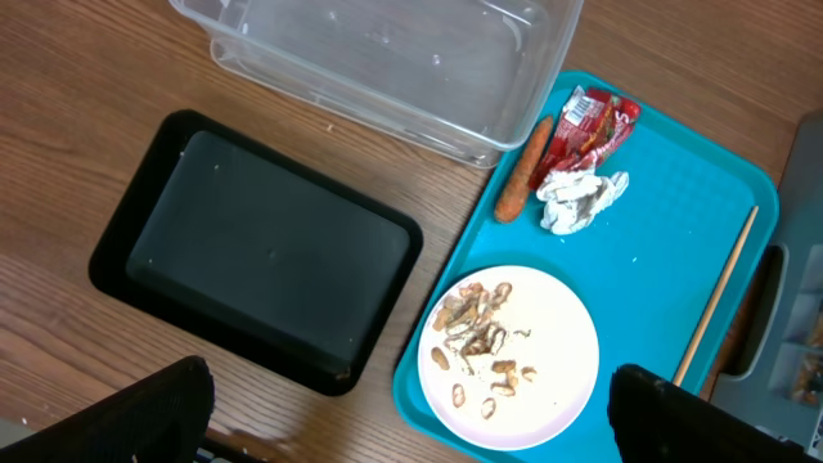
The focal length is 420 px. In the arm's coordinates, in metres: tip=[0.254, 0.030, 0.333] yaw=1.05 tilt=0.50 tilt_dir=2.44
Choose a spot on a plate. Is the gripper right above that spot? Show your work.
Plate: at (544, 309)
Spot straight below the gripper: (378, 276)
Error right in the picture ≈ 0.172 m
Error up in the picture ≈ -0.033 m
Picture right, in the arm's axes = (cos(yaw), sin(yaw)) = (cos(1.05), sin(1.05)) = (0.498, 0.867)
Picture up, in the arm's axes = (-sin(yaw), cos(yaw)) = (-0.867, 0.498)
Move = error right · picture right + error up · picture up = 0.172 · (0.498, 0.867) + (-0.033) · (-0.867, 0.498) = (0.114, 0.133) m
New position = tip + move = (0.254, 0.030) + (0.114, 0.133) = (0.368, 0.163) m
Distance to move = √(0.114² + 0.133²) = 0.175 m
Lined up (within 0.02 m)? 0.175 ≥ 0.02, so no
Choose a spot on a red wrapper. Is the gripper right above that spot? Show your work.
Red wrapper: at (598, 116)
Spot straight below the gripper: (378, 276)
Error right in the picture ≈ 0.228 m
Error up in the picture ≈ 0.171 m
Picture right, in the arm's axes = (cos(yaw), sin(yaw)) = (cos(1.05), sin(1.05)) = (0.498, 0.867)
Picture up, in the arm's axes = (-sin(yaw), cos(yaw)) = (-0.867, 0.498)
Move = error right · picture right + error up · picture up = 0.228 · (0.498, 0.867) + 0.171 · (-0.867, 0.498) = (-0.035, 0.283) m
New position = tip + move = (0.254, 0.030) + (-0.035, 0.283) = (0.219, 0.313) m
Distance to move = √((-0.035)² + 0.283²) = 0.285 m
Lined up (within 0.02 m)? 0.285 ≥ 0.02, so no
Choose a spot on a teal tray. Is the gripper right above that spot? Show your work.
Teal tray: at (641, 263)
Spot straight below the gripper: (378, 276)
Error right in the picture ≈ 0.286 m
Error up in the picture ≈ 0.016 m
Picture right, in the arm's axes = (cos(yaw), sin(yaw)) = (cos(1.05), sin(1.05)) = (0.498, 0.867)
Picture up, in the arm's axes = (-sin(yaw), cos(yaw)) = (-0.867, 0.498)
Move = error right · picture right + error up · picture up = 0.286 · (0.498, 0.867) + 0.016 · (-0.867, 0.498) = (0.129, 0.256) m
New position = tip + move = (0.254, 0.030) + (0.129, 0.256) = (0.383, 0.286) m
Distance to move = √(0.129² + 0.256²) = 0.287 m
Lined up (within 0.02 m)? 0.287 ≥ 0.02, so no
